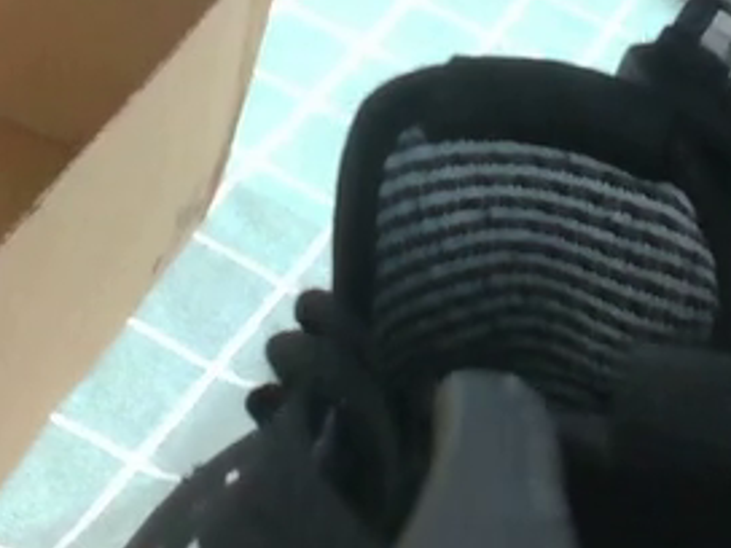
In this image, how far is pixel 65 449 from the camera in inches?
18.80

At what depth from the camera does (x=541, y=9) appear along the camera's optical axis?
2.298 feet

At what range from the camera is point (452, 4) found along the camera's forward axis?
2.256ft

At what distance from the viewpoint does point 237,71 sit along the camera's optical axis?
0.494 meters

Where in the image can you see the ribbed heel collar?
[546, 224]

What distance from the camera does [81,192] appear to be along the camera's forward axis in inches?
15.47

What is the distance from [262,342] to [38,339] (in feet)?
0.382

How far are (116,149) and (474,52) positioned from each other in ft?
0.948

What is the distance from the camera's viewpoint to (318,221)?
0.573 meters

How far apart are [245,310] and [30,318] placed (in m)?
0.138

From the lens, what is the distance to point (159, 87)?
41.5cm

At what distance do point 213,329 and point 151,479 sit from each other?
6.4 cm

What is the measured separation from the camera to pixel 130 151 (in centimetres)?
41.6

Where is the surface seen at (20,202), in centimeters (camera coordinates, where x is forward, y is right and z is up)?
(53.7, -11.5, 2.4)

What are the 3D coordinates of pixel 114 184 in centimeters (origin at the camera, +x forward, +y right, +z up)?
(41.6, -6.5, 2.3)
